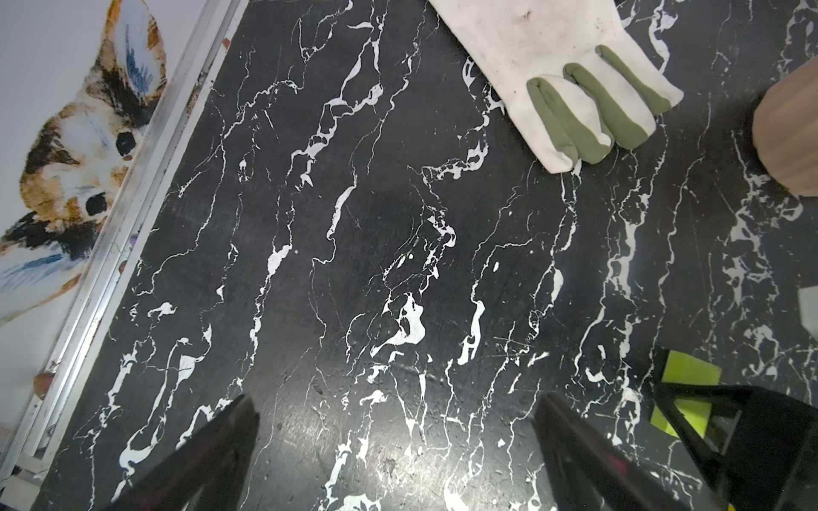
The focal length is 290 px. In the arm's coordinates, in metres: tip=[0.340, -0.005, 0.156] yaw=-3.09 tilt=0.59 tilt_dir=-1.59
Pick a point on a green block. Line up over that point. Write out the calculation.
Green block: pixel (686, 369)
Going straight down, the gripper lands at: (392, 337)
Error right in the image: about 0.235 m
Error up in the image: about -0.024 m
Image right, in the arm's axes = (cos(yaw), sin(yaw)) = (cos(-3.09), sin(-3.09)) = (-0.999, -0.052)
Image up, in the arm's axes = (-sin(yaw), cos(yaw)) = (0.052, -0.999)
Move = error right * image right + error up * image up = 0.235 * (-0.999, -0.052) + (-0.024) * (0.052, -0.999) = (-0.236, 0.012) m
Goal = tip + move = (0.340, -0.005) + (-0.236, 0.012) = (0.104, 0.007) m
Distance to move = sqrt((-0.236)^2 + 0.012^2) = 0.236 m
Lined up before the move (within 0.02 m)? 0.236 >= 0.02, so no
